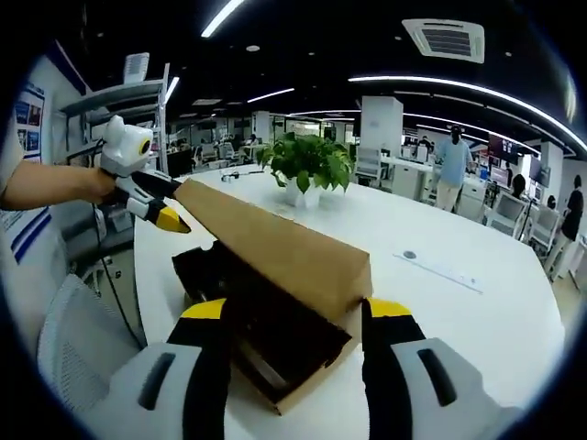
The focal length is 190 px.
Question: Verify: pixel [437, 290] has smaller depth from the camera than pixel [393, 204]. Write 1 for yes and 0 for no.
Answer: 1

Question: I wonder if pixel [247, 125] is further away from the camera than pixel [177, 93]. Write 1 for yes and 0 for no.
Answer: 1

Question: Need depth of pixel [315, 299] from the camera. Measure in metres.
Answer: 0.11 m

Question: Give me the range from the camera to pixel [389, 141]. Measure in metres.
Answer: 4.80 m

